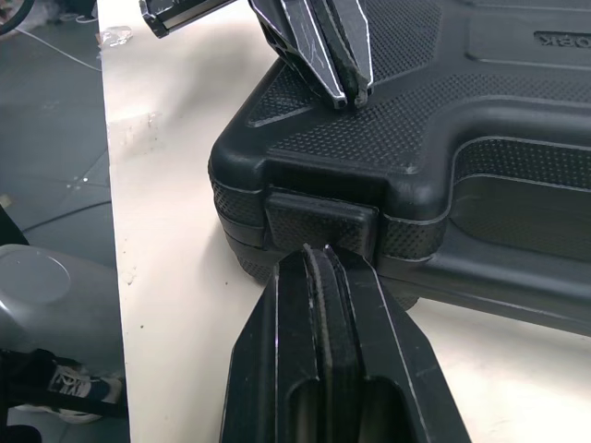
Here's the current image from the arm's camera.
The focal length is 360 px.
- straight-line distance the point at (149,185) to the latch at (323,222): 12.0 centimeters
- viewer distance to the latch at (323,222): 9.8 centimeters
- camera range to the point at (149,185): 18.4 centimeters
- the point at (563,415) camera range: 10.0 centimeters
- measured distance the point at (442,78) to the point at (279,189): 6.4 centimeters
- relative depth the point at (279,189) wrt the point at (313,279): 3.0 centimeters
